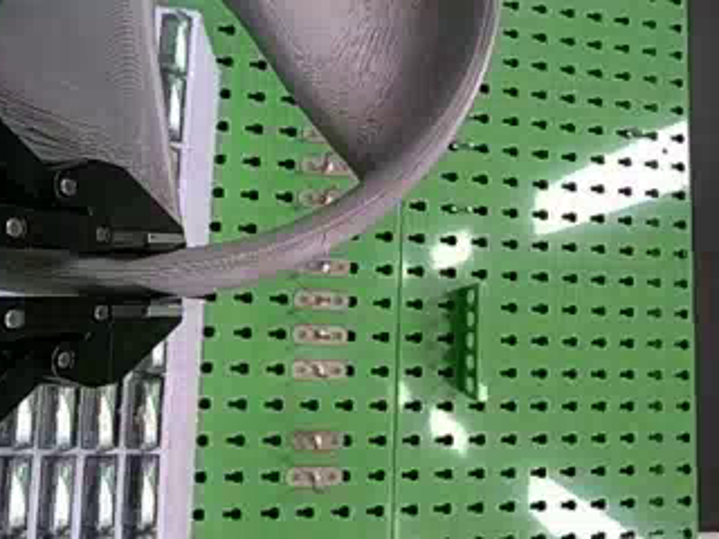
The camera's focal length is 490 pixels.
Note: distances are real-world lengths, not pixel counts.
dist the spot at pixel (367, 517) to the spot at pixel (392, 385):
19.0 centimeters
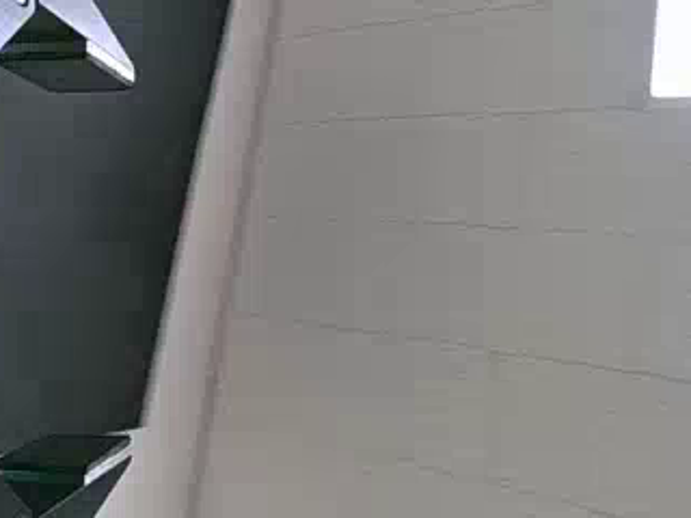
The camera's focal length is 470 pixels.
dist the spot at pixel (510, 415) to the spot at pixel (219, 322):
84.2 centimeters
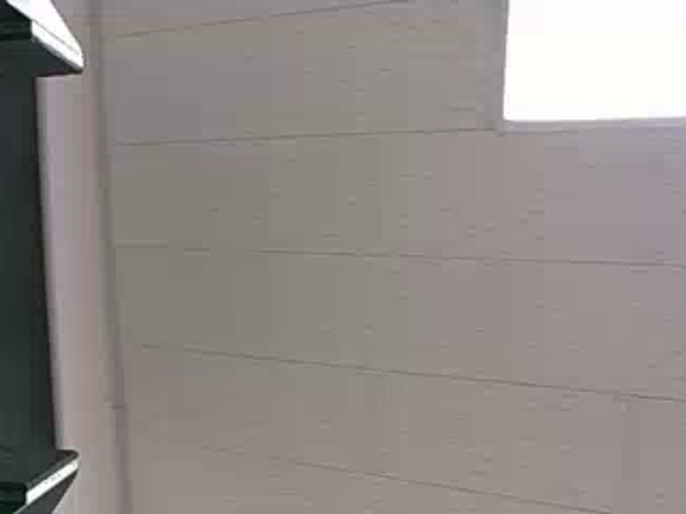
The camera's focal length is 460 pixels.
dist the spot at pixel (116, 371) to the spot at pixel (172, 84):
87.0 centimeters
